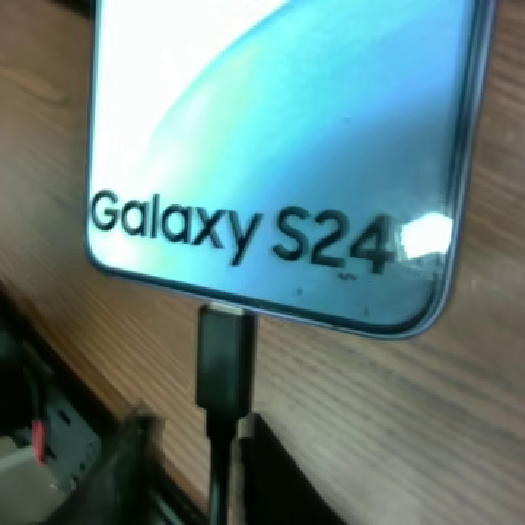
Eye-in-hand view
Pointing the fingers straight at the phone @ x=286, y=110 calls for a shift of 1.4 centimeters to the right and 6.1 centimeters up.
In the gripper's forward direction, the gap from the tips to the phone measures 1.0 centimeters.
